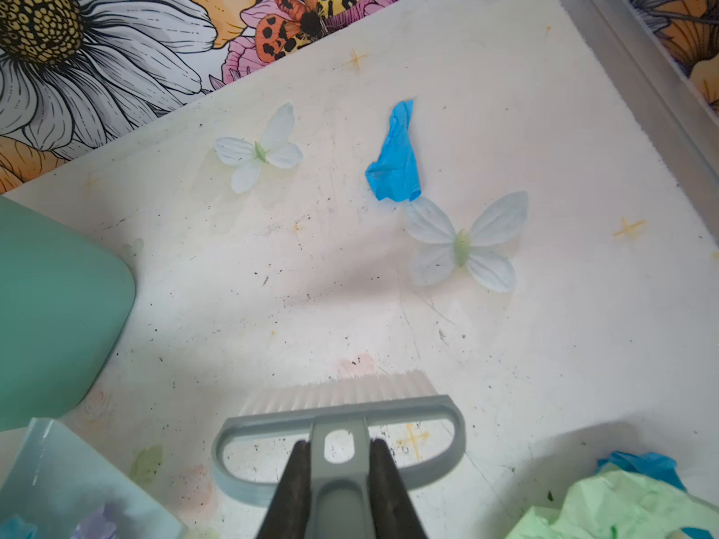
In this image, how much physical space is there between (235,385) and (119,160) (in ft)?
1.09

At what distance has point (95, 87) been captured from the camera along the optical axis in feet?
1.18

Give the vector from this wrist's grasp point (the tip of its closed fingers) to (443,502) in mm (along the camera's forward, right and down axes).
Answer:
(129, 69, 107)

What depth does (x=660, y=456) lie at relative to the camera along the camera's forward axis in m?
0.19

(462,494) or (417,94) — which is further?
(417,94)

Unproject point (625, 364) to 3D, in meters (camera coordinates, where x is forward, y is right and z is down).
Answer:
(0.227, 0.190, 0.065)

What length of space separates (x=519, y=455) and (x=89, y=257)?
0.40 m

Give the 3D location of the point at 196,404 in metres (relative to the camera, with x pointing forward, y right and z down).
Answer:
(0.276, -0.158, 0.122)

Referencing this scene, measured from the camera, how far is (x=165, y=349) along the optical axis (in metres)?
0.30

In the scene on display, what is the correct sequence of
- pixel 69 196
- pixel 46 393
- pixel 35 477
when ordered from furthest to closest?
1. pixel 69 196
2. pixel 46 393
3. pixel 35 477

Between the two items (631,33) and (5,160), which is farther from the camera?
(5,160)

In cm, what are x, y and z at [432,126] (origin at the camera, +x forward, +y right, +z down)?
(31.2, 7.1, -13.1)

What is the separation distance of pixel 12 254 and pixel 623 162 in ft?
1.59

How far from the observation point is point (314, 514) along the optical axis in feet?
0.20

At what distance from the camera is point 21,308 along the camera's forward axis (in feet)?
0.72

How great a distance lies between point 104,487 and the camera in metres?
0.18

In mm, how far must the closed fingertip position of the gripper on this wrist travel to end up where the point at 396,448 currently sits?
169

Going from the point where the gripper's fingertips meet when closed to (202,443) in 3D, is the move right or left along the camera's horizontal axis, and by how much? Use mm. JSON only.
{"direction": "left", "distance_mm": 138}

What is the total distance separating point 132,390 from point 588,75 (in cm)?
52.1

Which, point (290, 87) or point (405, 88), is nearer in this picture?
point (405, 88)

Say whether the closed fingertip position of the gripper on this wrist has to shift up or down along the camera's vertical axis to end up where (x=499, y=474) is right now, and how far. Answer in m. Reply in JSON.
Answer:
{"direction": "down", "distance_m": 0.085}

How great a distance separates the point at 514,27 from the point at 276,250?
31.9 cm

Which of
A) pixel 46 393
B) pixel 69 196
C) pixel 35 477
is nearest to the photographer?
pixel 35 477

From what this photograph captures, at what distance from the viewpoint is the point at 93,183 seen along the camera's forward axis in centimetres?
38.7

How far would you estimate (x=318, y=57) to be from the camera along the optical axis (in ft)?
1.20

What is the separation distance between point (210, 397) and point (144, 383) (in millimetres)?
80

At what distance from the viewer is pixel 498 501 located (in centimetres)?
21.6
